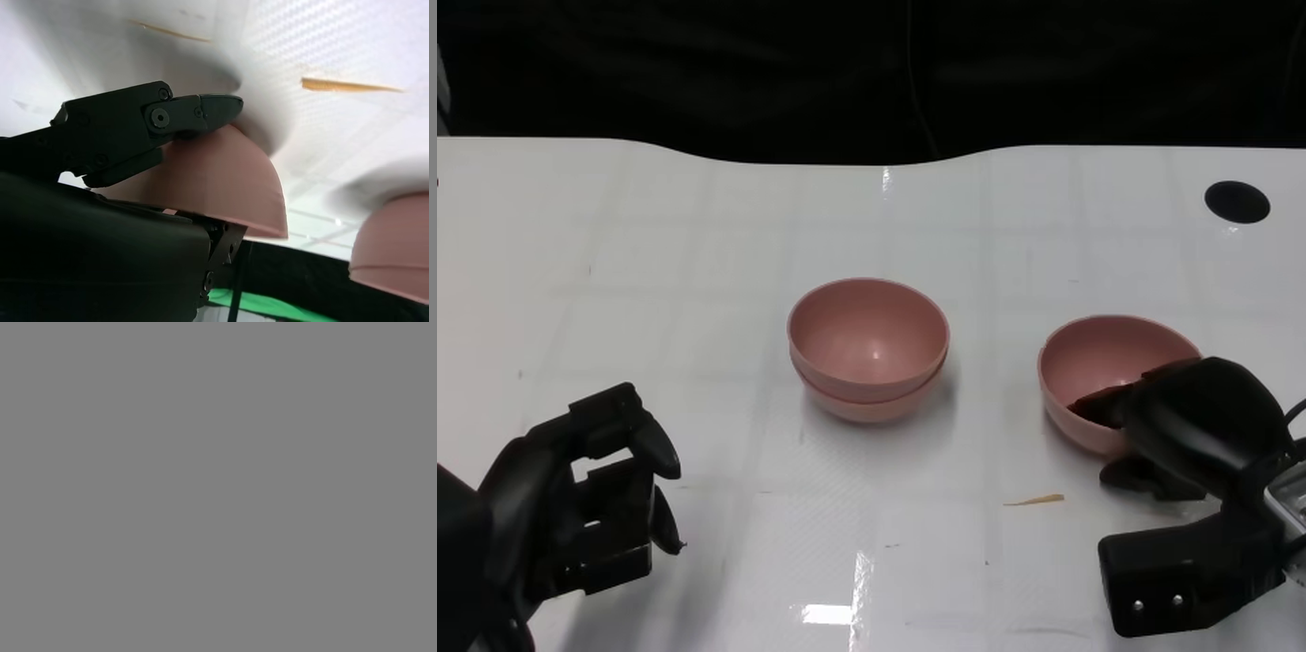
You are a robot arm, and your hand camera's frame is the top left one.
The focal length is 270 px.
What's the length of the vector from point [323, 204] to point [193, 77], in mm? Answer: 194 millimeters
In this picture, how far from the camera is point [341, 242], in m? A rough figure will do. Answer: 0.38 meters
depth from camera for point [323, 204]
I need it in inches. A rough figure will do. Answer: 11 inches
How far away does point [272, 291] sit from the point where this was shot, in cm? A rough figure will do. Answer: 85 centimeters
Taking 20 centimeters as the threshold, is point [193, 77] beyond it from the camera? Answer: no
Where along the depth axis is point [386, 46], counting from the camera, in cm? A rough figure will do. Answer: 11 centimeters
